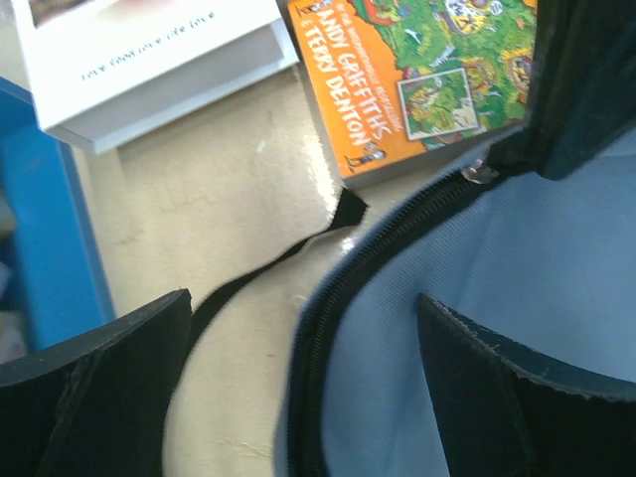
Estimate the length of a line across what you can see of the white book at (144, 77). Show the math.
Actual size ≈ 14.3 cm
Endpoints: (27, 77), (267, 77)
Apparent size = 267 - 27 = 240 px
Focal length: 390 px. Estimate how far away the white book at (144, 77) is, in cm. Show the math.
Depth = focal length × actual size / apparent size = 390 × 14.3 / 240 = 23.2 cm
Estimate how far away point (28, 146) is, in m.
0.289
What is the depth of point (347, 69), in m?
0.236
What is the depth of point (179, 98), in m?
0.236
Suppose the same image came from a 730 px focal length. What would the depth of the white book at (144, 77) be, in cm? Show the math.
Depth = focal length × actual size / apparent size = 730 × 14.3 / 240 = 43.5 cm
